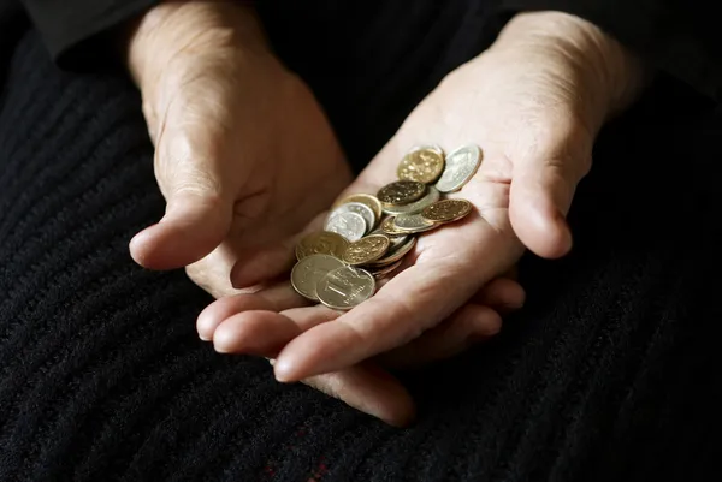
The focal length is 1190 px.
Input: Is the separation between the coin seen at <312, 273> and the camera under 6.9 inches? Yes or no?
Output: no
Input: Please compute the straight-line distance between the coin seen at <312, 273> and the pile of coin seen at <378, 236>. (in inches)
Output: about 1.2 inches
Input: The point at <700, 275> — depth (inches)?
Output: about 17.1 inches
Input: Can you tell me whether the pile of coin seen at <378, 236> or the point at <338, 333> is closer to the camera?
Output: the point at <338, 333>
Input: Can you tell how far the silver coin seen at <345, 287> is from the camera (inches)?
Output: about 16.3 inches
Input: Give me the depth of the point at <404, 226>. (in inches)
Output: about 17.0 inches
